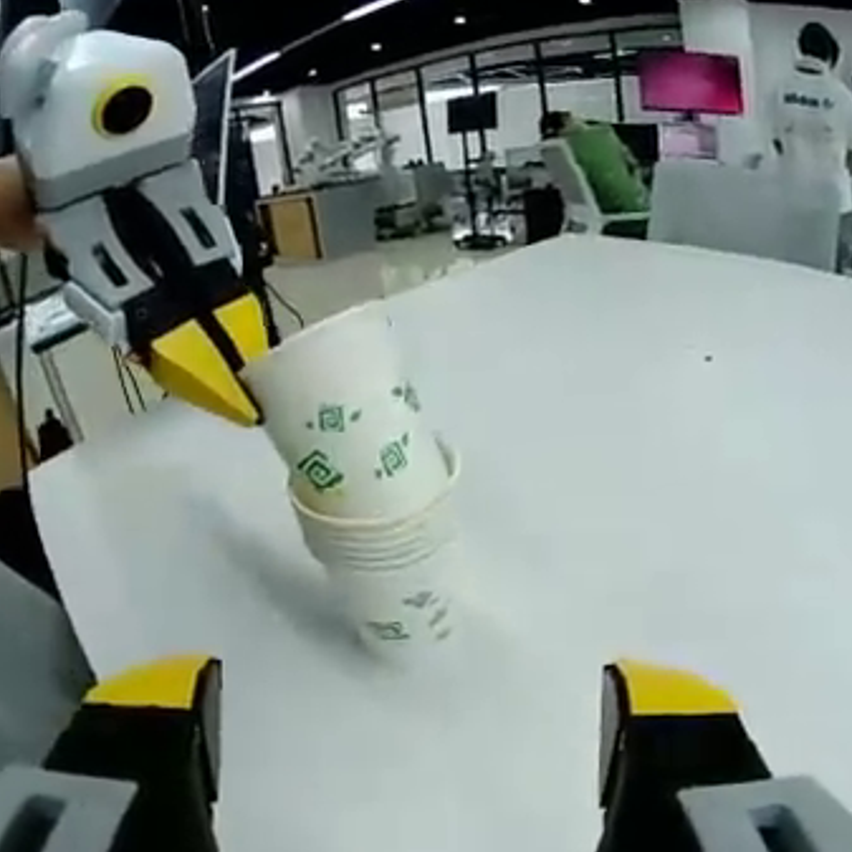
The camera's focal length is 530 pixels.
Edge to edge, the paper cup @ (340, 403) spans 0.06 m.
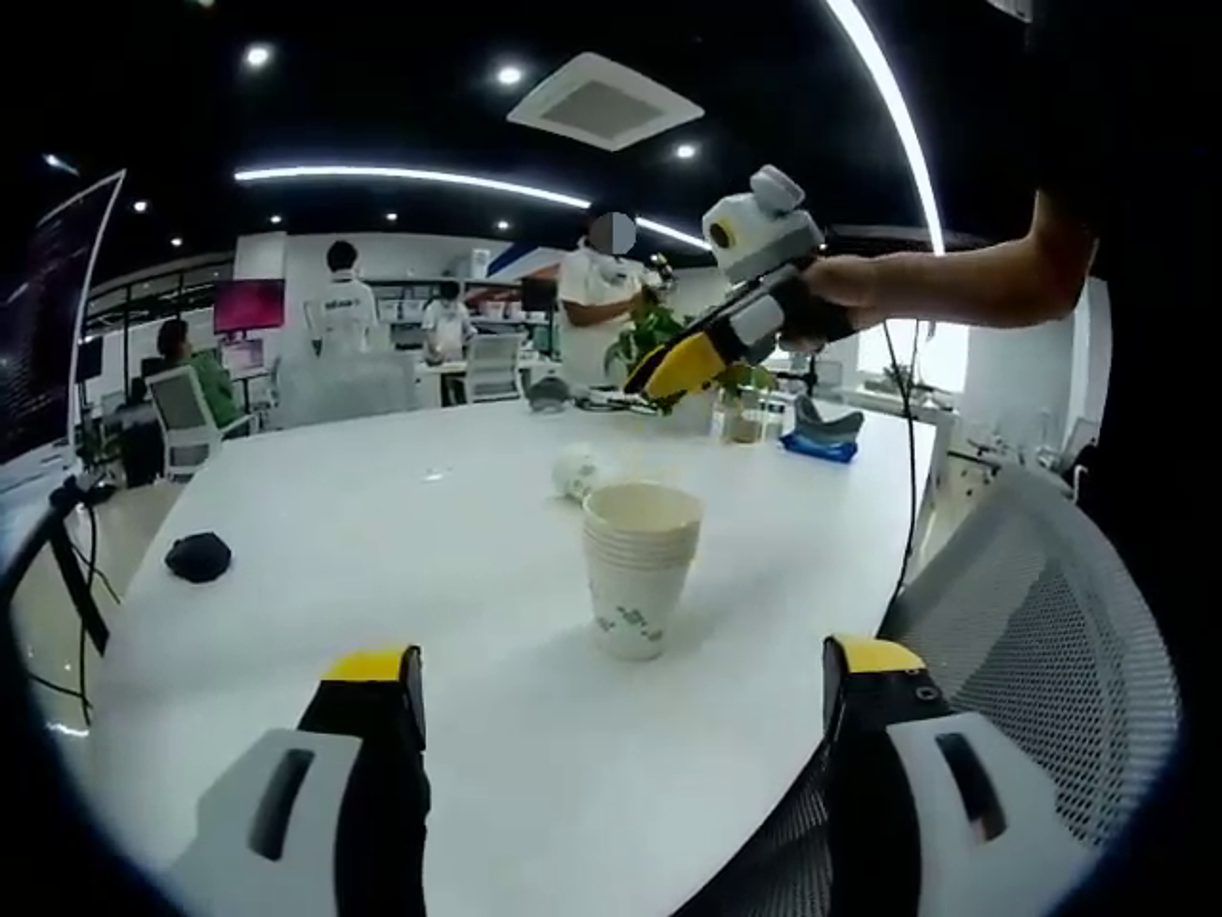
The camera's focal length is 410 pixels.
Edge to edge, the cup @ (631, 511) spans 0.06 m.
